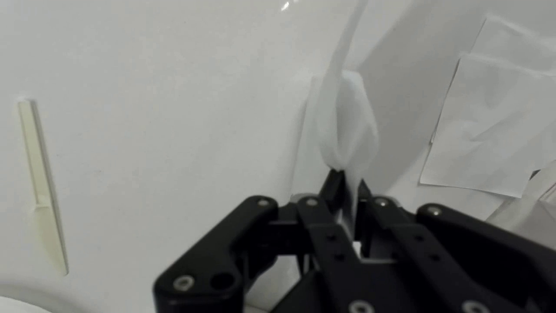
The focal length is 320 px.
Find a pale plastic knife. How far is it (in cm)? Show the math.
Pixel: (41, 187)
Edges: (24, 100), (57, 273)
Size in pixels = √((57 − 24)² + (273 − 100)²) = 176 px
Physical size ≈ 14.6 cm
Distance = focal length × physical size ÷ size in pixels = 320 × 14.6 ÷ 176 = 26.5 cm
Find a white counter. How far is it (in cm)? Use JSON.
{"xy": [173, 131], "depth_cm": 25.5}
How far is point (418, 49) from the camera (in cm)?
27.4
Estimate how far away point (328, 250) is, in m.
0.092
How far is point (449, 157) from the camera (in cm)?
31.4
